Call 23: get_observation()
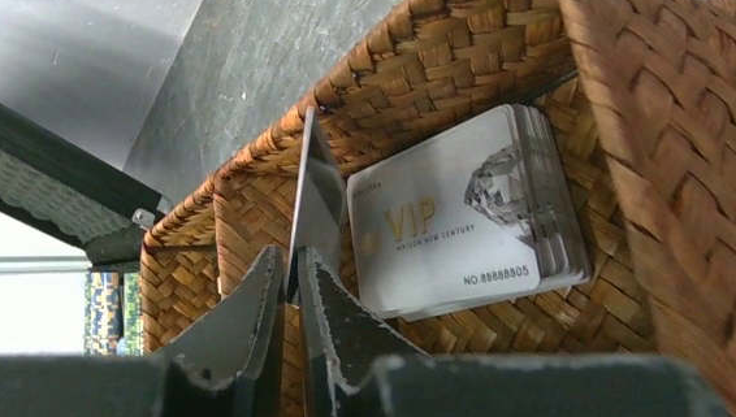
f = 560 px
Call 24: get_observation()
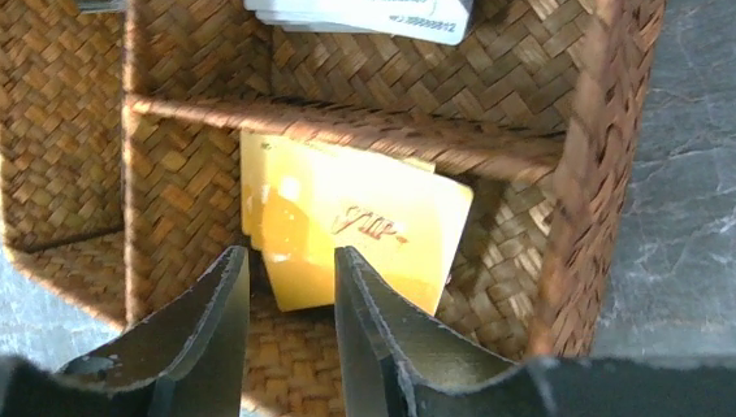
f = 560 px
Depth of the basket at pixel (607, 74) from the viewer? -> 0.122 metres
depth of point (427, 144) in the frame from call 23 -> 0.198 metres
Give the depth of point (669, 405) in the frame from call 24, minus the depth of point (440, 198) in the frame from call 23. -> -0.157 metres
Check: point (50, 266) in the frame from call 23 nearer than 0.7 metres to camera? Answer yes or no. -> No
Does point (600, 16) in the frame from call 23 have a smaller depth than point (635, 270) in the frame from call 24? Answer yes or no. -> Yes
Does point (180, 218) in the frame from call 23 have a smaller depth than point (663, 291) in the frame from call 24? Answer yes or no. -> No
